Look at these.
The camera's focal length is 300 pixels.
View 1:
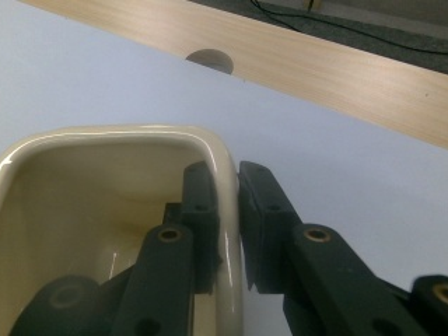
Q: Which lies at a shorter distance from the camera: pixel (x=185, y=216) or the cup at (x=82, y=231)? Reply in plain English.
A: It looks like pixel (x=185, y=216) is nearer.
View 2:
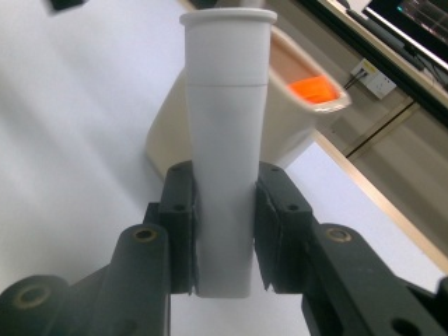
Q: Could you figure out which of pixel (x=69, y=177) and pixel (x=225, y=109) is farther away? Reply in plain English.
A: Pixel (x=69, y=177) sits farther back.
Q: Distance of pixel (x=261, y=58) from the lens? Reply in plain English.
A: The camera is 8.1 cm from pixel (x=261, y=58).
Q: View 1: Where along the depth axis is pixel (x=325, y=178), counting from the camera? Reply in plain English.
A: Its depth is about 21.4 cm.
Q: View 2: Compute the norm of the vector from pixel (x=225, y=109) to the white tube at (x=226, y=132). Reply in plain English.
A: They're about 0.6 cm apart.
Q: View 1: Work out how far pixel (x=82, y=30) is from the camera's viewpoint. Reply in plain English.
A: I'd say 28.7 cm.
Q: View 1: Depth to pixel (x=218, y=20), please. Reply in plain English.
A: Around 32.7 cm.
